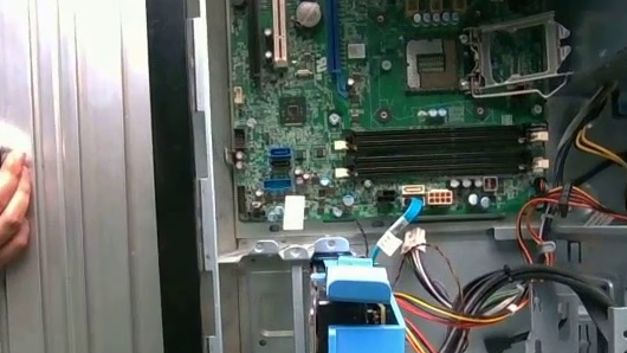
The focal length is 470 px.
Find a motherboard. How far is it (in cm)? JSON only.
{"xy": [392, 75], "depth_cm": 36.6}
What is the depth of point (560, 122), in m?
0.37
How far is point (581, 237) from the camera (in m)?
0.32
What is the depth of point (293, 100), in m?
0.37
